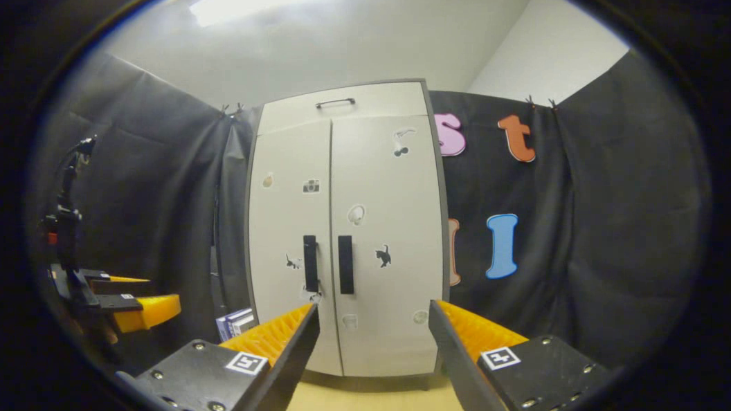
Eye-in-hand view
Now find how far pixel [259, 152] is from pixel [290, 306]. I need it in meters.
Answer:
Close to 0.466 meters.
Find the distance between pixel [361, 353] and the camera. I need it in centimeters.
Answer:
Around 43.9 centimeters.
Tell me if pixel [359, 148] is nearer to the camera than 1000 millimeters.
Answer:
yep
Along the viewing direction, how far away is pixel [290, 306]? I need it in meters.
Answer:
Pixel [290, 306] sits about 0.467 meters away.
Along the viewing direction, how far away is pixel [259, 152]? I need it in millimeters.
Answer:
552 millimeters.
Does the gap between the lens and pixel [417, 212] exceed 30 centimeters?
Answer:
yep
